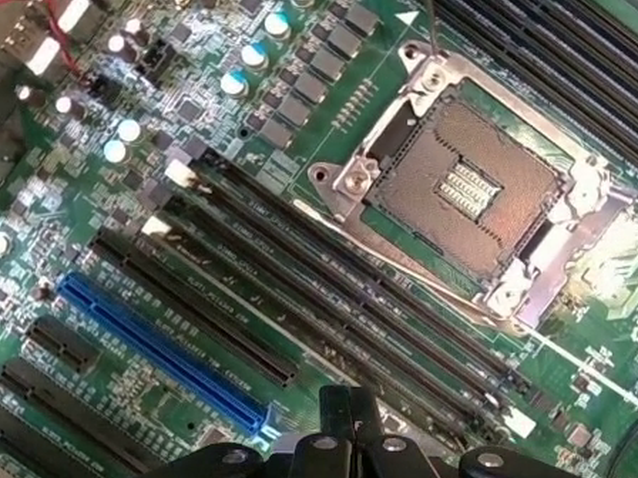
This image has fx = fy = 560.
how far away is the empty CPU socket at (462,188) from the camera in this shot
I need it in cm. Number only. 20.8
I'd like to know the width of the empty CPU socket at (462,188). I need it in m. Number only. 0.058
